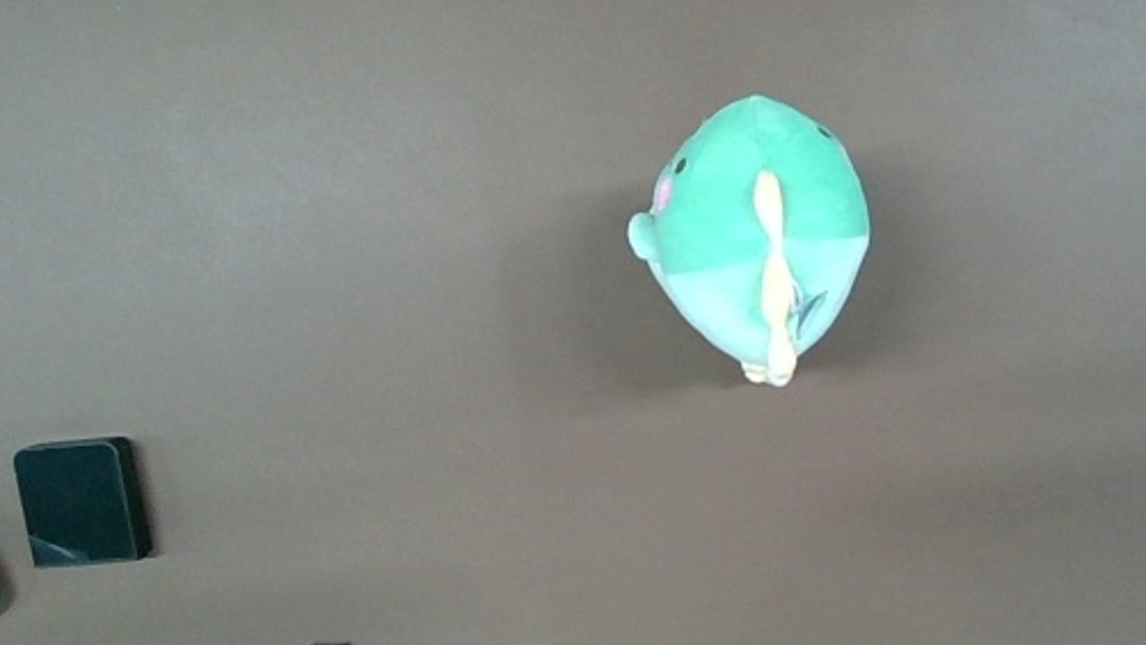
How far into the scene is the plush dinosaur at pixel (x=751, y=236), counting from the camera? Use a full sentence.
From the lens, the plush dinosaur at pixel (x=751, y=236) is about 39.6 cm away.
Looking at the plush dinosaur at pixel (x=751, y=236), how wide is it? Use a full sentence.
From the image, the width of the plush dinosaur at pixel (x=751, y=236) is estimated at 10.6 cm.
